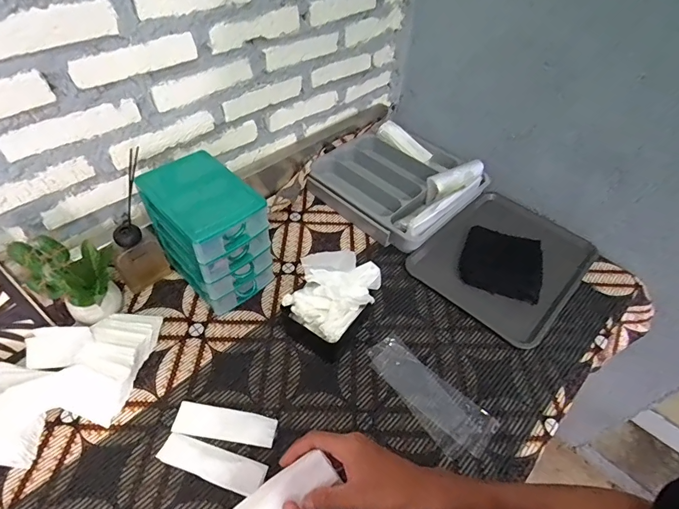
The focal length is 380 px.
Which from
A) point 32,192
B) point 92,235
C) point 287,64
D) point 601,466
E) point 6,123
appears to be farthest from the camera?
point 601,466

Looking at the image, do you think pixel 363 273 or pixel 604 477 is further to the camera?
pixel 604 477

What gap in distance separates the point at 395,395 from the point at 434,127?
0.927m

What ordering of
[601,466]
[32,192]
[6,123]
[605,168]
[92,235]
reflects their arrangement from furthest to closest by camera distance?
[601,466], [605,168], [92,235], [32,192], [6,123]

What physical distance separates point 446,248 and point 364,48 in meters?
0.522

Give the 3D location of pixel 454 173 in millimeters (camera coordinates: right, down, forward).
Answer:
(261, -185, 876)

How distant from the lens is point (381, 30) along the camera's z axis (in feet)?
3.078

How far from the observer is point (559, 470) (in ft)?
4.747

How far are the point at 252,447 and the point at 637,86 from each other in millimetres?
941

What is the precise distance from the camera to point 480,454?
0.572m

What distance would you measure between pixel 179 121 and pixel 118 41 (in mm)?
155

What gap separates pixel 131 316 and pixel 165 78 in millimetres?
411

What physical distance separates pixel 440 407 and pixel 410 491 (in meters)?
0.254

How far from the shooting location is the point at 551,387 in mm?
651

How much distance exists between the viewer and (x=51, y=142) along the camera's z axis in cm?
56.6

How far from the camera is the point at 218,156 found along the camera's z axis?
81.1 cm

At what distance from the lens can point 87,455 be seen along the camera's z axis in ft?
1.812

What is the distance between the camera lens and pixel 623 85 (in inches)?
29.66

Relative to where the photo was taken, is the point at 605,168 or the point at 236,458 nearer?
the point at 236,458

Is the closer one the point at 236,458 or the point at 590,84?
the point at 236,458

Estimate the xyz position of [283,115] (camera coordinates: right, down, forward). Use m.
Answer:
(-0.127, -0.315, 0.872)

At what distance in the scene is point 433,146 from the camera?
3.398 feet

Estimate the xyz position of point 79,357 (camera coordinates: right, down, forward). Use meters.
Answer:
(-0.406, 0.162, 0.602)
